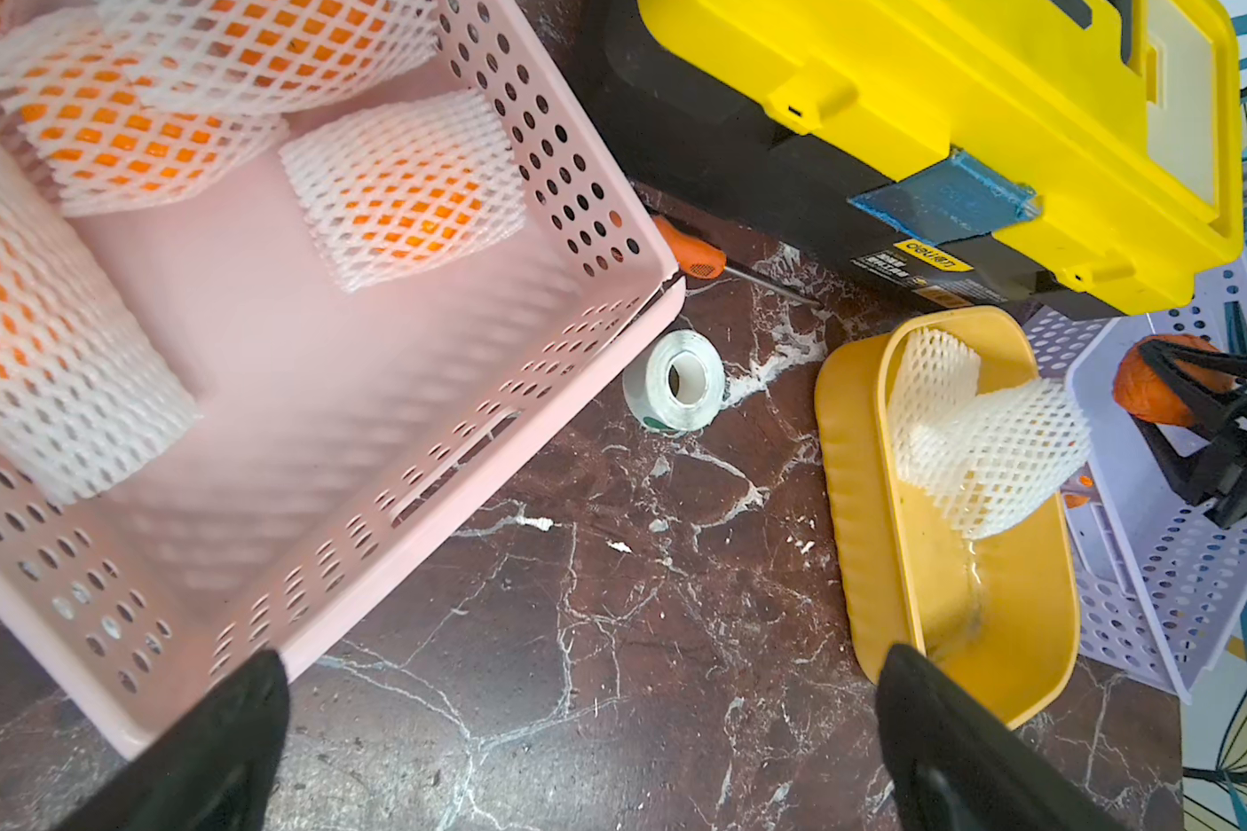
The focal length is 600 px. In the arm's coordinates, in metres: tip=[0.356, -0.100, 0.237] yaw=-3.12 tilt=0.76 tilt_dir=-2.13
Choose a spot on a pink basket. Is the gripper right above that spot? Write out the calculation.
Pink basket: pixel (375, 521)
Spot straight below the gripper: (406, 539)
Gap right in the image ≈ -0.004 m
Gap up in the image ≈ 0.001 m
Image right, in the arm's axes = (cos(yaw), sin(yaw)) = (cos(-3.12), sin(-3.12)) = (-1.000, -0.022)
Image up, in the arm's axes = (-sin(yaw), cos(yaw)) = (0.022, -1.000)
Move = gap right × image right + gap up × image up = -0.004 × (-1.000, -0.022) + 0.001 × (0.022, -1.000) = (0.004, -0.001) m
Target = tip + move = (0.356, -0.100) + (0.004, -0.001) = (0.360, -0.101) m
Distance to move = √(0.004² + (-0.001)²) = 0.004 m
Lined up (within 0.02 m)? 0.004 < 0.02, so yes
